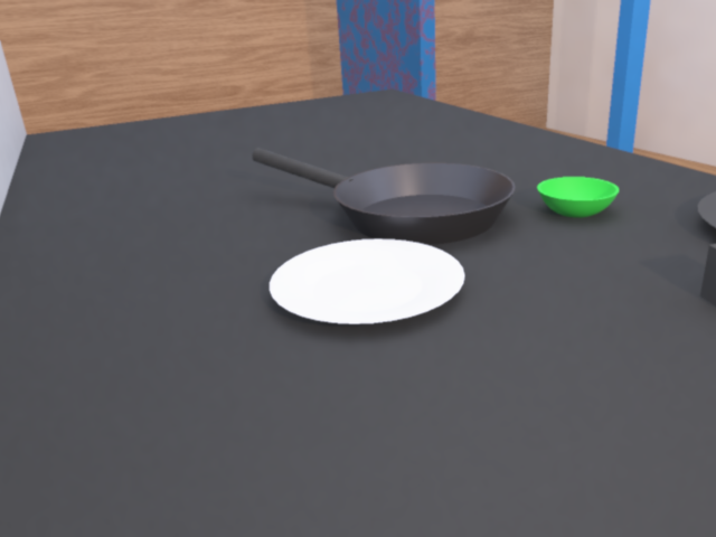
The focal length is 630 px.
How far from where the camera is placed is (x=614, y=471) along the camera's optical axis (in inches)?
15.70

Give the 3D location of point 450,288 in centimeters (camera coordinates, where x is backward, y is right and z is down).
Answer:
(-62.1, 9.2, 1.9)

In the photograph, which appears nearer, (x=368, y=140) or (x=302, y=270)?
(x=302, y=270)

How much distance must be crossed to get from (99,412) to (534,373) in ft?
1.138

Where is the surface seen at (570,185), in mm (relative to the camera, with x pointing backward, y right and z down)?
(-868, 297, -117)

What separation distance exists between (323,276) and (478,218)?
204 mm

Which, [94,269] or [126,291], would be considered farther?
[94,269]

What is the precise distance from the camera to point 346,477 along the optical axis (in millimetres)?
412

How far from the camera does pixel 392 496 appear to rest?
0.394 m

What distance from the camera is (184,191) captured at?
3.411 ft

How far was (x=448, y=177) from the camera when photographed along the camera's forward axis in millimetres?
927

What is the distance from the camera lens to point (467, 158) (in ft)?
3.687

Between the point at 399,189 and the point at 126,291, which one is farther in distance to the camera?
the point at 399,189

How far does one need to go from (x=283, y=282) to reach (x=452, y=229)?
0.219 m

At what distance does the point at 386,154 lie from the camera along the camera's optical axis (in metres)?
1.181

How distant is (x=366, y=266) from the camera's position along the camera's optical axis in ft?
2.321

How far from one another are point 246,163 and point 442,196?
434 millimetres
